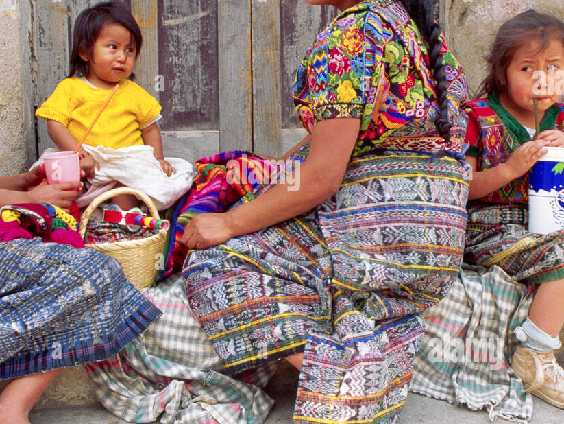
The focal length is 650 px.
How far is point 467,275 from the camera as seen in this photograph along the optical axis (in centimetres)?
243

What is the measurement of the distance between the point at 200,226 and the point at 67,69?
4.10ft

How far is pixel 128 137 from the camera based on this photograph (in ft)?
8.76

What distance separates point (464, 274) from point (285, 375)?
76 cm

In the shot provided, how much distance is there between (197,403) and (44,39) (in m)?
1.76

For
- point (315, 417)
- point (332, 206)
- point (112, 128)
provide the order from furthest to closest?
point (112, 128)
point (332, 206)
point (315, 417)

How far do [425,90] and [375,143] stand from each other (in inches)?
8.5

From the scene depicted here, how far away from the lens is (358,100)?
188cm

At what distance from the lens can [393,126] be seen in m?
1.97

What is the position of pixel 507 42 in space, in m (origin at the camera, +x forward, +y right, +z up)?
(2.48, 0.85, 0.64)

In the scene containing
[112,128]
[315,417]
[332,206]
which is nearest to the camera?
[315,417]

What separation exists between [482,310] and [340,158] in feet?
2.88

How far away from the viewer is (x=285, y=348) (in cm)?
195

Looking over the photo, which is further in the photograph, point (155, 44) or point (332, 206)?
point (155, 44)

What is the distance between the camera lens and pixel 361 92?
1.88 meters

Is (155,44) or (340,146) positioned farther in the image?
(155,44)

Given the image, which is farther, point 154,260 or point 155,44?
point 155,44

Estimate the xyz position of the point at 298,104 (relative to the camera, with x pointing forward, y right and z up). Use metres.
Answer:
(2.08, 0.05, 0.34)

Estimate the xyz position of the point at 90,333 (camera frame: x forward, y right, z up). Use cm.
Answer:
(190, -56, -36)

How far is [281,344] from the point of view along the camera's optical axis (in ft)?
6.40

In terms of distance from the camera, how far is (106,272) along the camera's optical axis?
1.92 m

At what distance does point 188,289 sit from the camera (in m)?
2.09

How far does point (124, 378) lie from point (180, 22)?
1.64m
